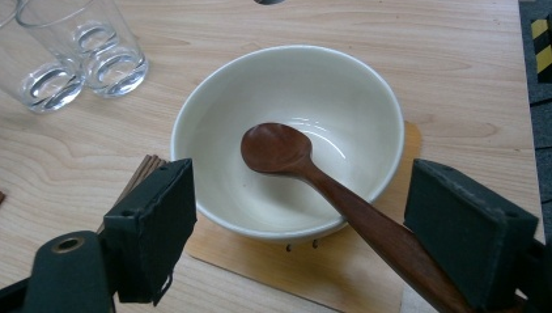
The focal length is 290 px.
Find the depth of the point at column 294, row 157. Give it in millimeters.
162 mm
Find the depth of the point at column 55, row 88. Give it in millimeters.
292 mm
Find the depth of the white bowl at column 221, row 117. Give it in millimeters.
186 mm
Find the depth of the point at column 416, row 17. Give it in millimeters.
278 mm
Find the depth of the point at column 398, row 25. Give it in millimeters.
276 mm
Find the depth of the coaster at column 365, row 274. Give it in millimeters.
165 mm
